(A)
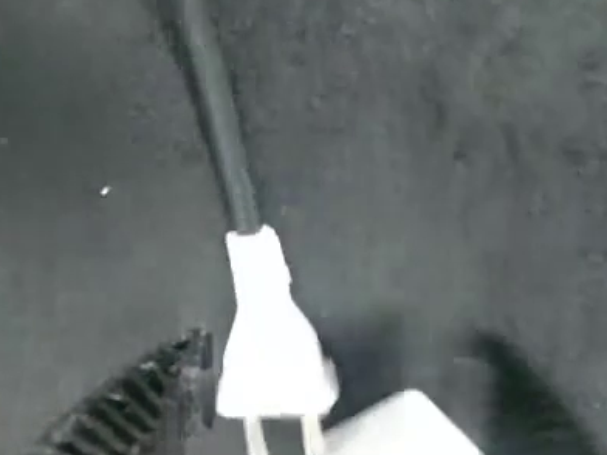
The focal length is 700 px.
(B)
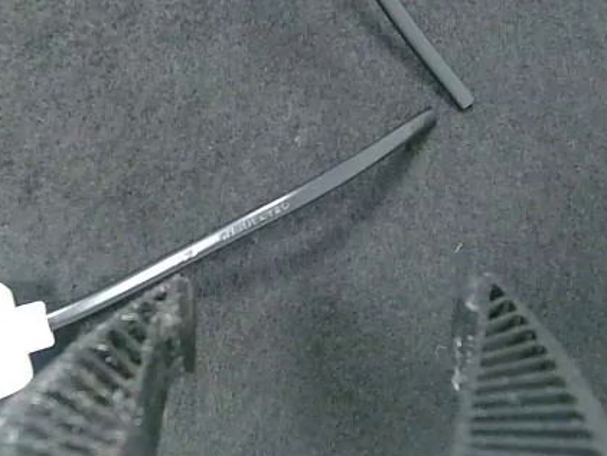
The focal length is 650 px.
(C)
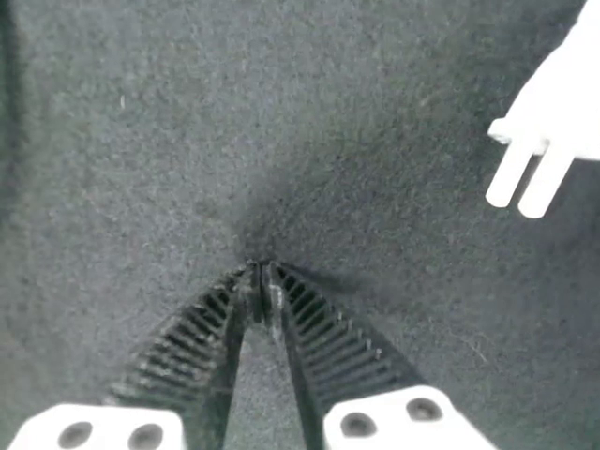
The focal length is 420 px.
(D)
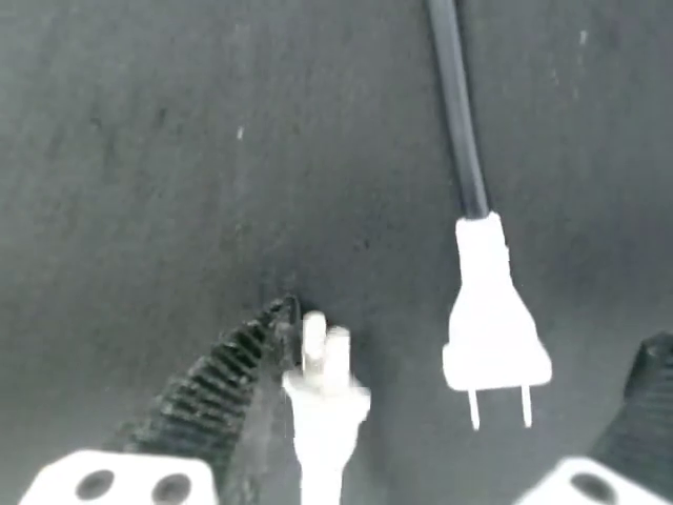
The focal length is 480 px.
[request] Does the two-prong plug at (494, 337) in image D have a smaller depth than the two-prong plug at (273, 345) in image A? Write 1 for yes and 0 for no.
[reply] 1
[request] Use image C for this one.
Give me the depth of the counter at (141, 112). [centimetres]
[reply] 10.7
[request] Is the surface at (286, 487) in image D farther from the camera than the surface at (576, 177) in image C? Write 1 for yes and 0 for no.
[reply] 1
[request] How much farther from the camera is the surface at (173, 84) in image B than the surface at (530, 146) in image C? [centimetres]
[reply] 8.5
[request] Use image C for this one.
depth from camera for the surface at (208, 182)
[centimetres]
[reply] 11.3
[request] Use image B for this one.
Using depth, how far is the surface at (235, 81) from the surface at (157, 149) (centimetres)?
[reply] 3.0
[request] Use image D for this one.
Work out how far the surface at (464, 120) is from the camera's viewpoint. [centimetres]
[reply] 9.8
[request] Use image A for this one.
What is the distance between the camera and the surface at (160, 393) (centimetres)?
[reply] 10.8
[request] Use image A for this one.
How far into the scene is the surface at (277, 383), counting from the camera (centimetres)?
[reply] 14.2
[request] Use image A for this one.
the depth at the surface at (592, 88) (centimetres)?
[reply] 11.7
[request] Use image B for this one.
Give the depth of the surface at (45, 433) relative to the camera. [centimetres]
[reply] 9.1
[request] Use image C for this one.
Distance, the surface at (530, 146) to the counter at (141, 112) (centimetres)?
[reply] 9.4
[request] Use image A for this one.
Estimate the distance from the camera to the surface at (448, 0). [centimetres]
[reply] 11.1
